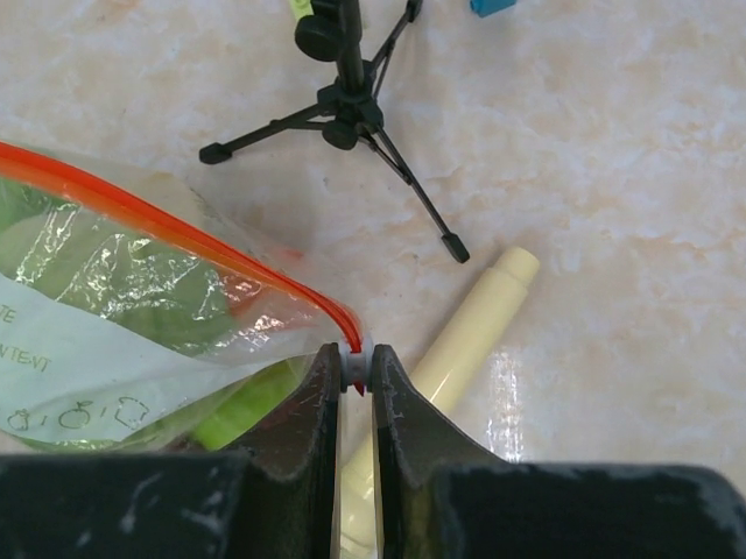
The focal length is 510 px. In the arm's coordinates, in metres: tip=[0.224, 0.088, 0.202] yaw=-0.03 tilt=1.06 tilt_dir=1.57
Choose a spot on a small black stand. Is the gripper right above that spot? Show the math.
Small black stand: at (328, 32)
Where the gripper would land: (383, 368)
Error right in the picture ≈ -0.017 m
Error up in the picture ≈ 0.133 m
Picture right, in the arm's axes = (cos(yaw), sin(yaw)) = (cos(-0.03), sin(-0.03)) = (1.000, -0.030)
Picture up, in the arm's axes = (-sin(yaw), cos(yaw)) = (0.030, 1.000)
Move = error right × picture right + error up × picture up = -0.017 × (1.000, -0.030) + 0.133 × (0.030, 1.000) = (-0.013, 0.134) m
New position = tip + move = (0.224, 0.088) + (-0.013, 0.134) = (0.211, 0.222) m
Length of the move = √((-0.013)² + 0.134²) = 0.135 m
Lined up (within 0.02 m)? 0.135 ≥ 0.02, so no
